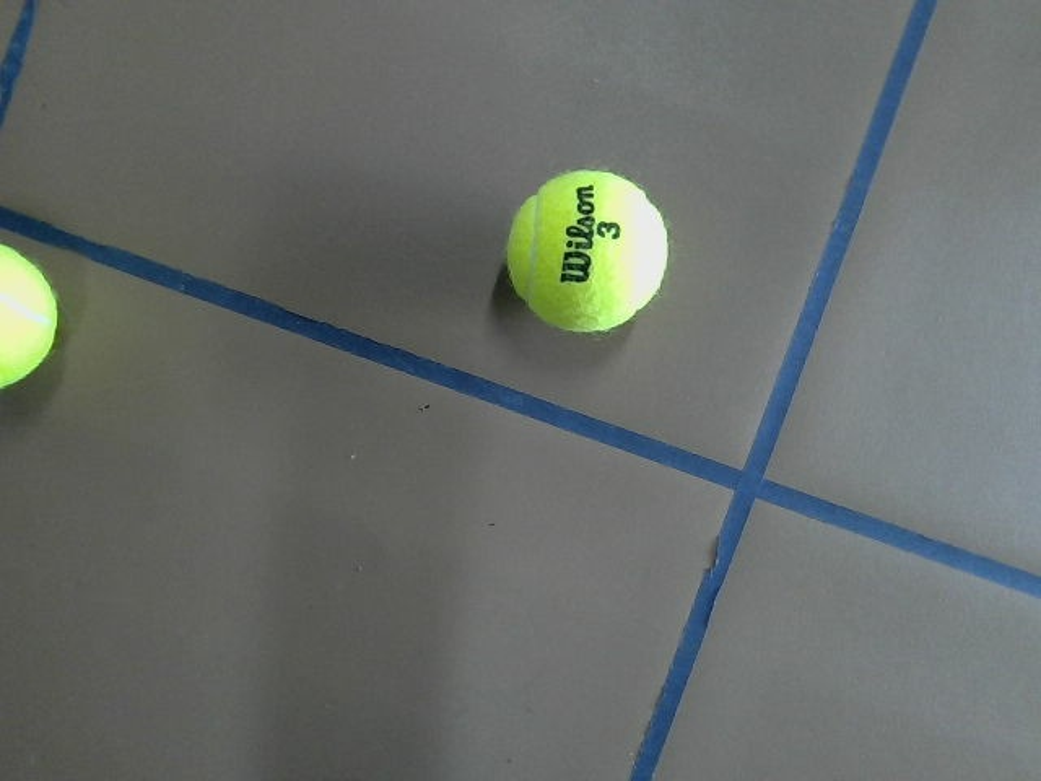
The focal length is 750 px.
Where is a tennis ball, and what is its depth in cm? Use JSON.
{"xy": [588, 248], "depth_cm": 29.6}
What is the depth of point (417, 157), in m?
0.36
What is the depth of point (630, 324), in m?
0.36
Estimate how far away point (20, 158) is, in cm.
36.1
